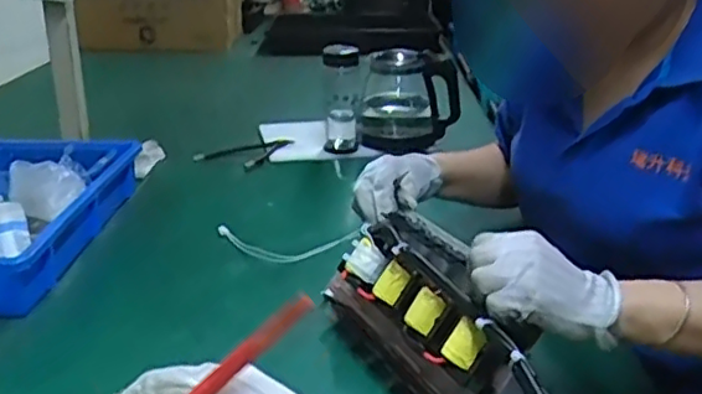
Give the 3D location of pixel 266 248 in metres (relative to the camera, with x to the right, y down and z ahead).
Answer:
(-0.111, 0.067, 0.947)

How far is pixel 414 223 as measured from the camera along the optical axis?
792 millimetres

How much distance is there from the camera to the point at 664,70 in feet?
2.232

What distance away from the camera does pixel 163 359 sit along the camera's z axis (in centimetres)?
71.0

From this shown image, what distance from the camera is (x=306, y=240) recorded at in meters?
0.966

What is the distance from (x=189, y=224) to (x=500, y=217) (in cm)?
45.1

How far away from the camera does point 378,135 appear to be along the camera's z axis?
4.496 ft

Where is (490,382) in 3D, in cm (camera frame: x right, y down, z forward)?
(11.7, 15.6, 61.1)

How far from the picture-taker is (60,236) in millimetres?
874

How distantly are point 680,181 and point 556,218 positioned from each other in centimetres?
18.4

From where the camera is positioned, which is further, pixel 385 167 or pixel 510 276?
pixel 385 167

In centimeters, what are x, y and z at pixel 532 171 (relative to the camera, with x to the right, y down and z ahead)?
(20.8, -2.9, 83.4)

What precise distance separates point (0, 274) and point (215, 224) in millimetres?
330

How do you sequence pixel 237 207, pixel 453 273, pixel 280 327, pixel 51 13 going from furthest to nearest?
1. pixel 51 13
2. pixel 237 207
3. pixel 453 273
4. pixel 280 327

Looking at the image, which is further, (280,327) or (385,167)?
(385,167)

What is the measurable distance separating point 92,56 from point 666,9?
216.2 centimetres

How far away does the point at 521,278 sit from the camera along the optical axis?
1.887 feet

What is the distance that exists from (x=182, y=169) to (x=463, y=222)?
0.539m

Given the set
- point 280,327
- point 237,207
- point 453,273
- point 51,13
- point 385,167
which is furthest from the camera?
point 51,13

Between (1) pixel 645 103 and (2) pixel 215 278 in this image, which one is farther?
(2) pixel 215 278

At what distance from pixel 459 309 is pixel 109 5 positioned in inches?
81.42

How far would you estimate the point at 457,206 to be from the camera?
3.355ft

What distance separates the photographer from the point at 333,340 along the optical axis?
75.5 cm
